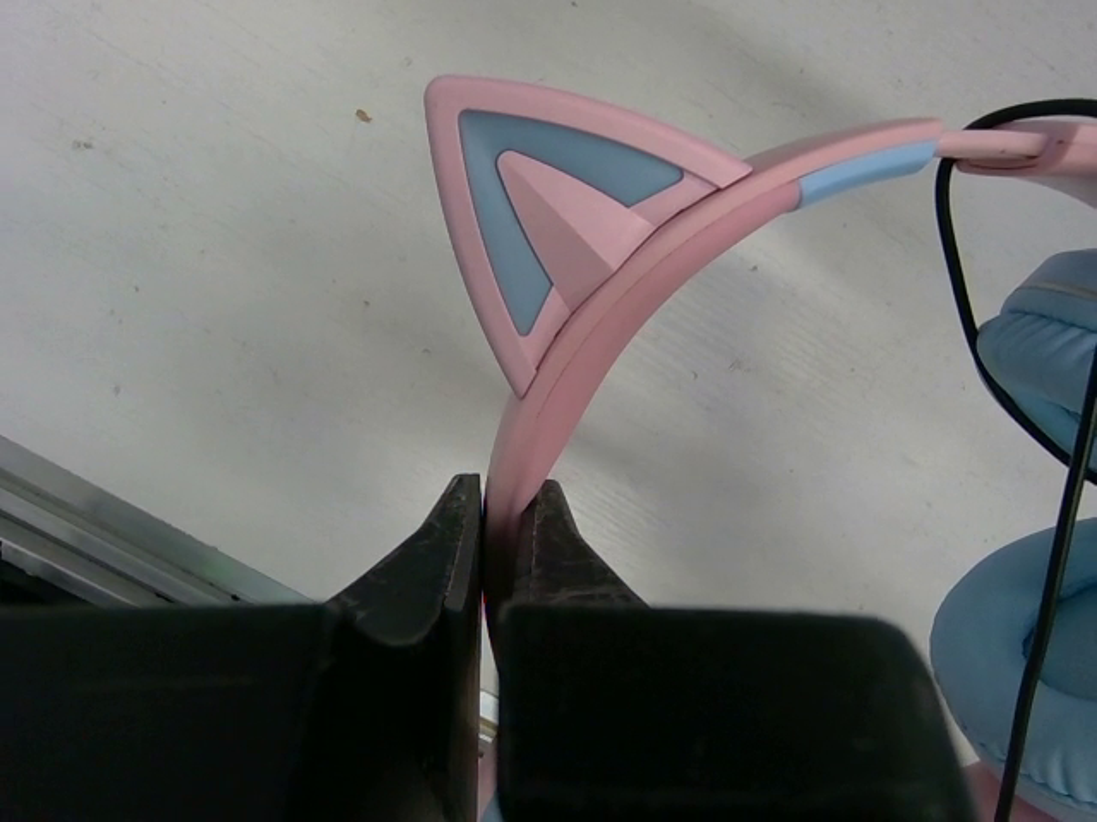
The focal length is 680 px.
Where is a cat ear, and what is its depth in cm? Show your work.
Position in the image: (557, 180)
Edges: (435, 80), (619, 266)
Apparent size = √((619 - 435)² + (266 - 80)²) = 262 px
True size ≈ 4.0 cm
Distance from the camera = focal length × true size / apparent size = 680 × 4.0 / 262 = 10.4 cm
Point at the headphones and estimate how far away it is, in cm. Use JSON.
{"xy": [585, 206], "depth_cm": 10.6}
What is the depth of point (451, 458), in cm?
31.6
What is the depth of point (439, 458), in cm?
31.6
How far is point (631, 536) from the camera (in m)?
0.329
